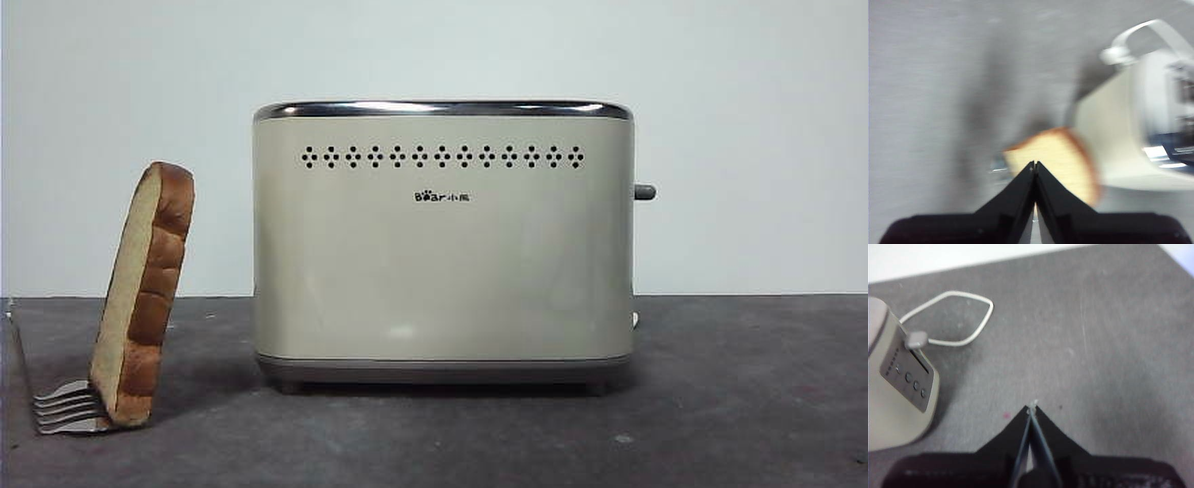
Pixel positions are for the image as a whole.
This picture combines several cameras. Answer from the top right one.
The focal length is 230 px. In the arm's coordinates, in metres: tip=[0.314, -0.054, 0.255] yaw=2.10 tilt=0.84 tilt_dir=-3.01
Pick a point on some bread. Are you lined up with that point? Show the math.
Bread: at (1057, 160)
Where the gripper would land if it went straight down: (970, 200)
Offset right in the image ≈ 0.074 m
Offset up in the image ≈ 0.035 m
Image right, in the arm's axes = (cos(yaw), sin(yaw)) = (cos(2.10), sin(2.10)) = (-0.505, 0.863)
Image up, in the arm's axes = (-sin(yaw), cos(yaw)) = (-0.863, -0.505)
Move = offset right × image right + offset up × image up = 0.074 × (-0.505, 0.863) + 0.035 × (-0.863, -0.505) = (-0.068, 0.046) m
New position = tip + move = (0.314, -0.054) + (-0.068, 0.046) = (0.246, -0.008) m
Length of the move = √((-0.068)² + 0.046²) = 0.082 m
Lined up (within 0.02 m)? 0.082 ≥ 0.02, so no
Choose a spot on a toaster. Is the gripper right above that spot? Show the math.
Toaster: at (1123, 137)
Where the gripper would land if it went straight down: (970, 200)
Offset right in the image ≈ 0.132 m
Offset up in the image ≈ 0.055 m
Image right, in the arm's axes = (cos(yaw), sin(yaw)) = (cos(2.10), sin(2.10)) = (-0.505, 0.863)
Image up, in the arm's axes = (-sin(yaw), cos(yaw)) = (-0.863, -0.505)
Move = offset right × image right + offset up × image up = 0.132 × (-0.505, 0.863) + 0.055 × (-0.863, -0.505) = (-0.114, 0.086) m
New position = tip + move = (0.314, -0.054) + (-0.114, 0.086) = (0.200, 0.032) m
Length of the move = √((-0.114)² + 0.086²) = 0.143 m
Lined up (within 0.02 m)? 0.143 ≥ 0.02, so no
